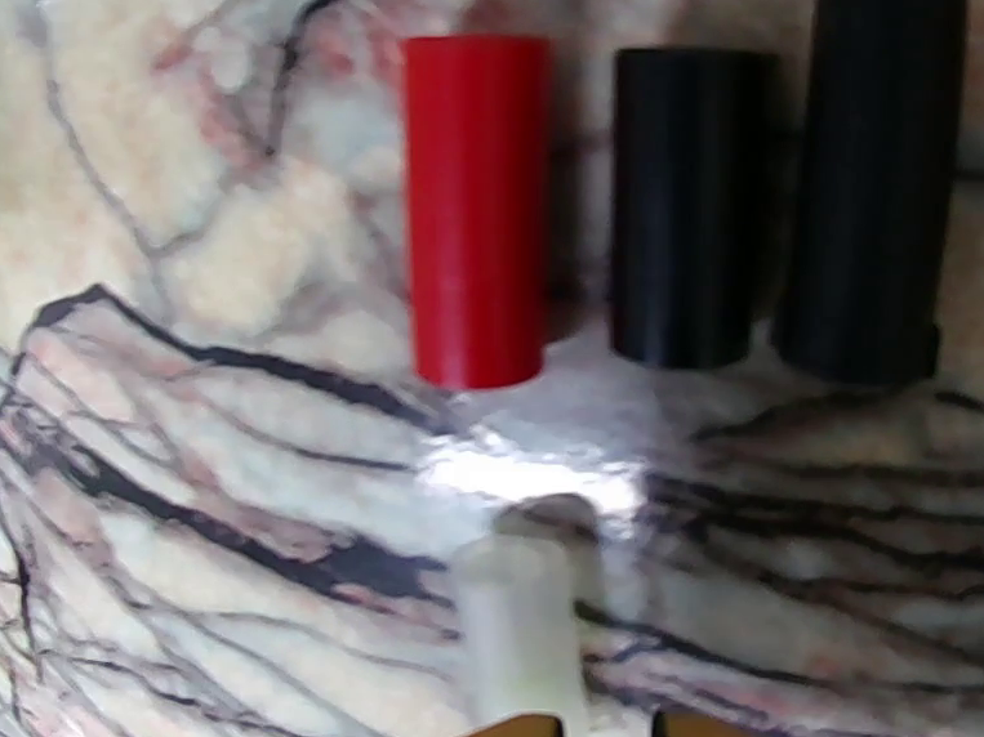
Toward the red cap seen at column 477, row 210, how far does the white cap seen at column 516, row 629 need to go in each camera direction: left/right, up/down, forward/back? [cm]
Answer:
left: 0.1; up: 5.4; back: 1.7
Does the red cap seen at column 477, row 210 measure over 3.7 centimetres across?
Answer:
no
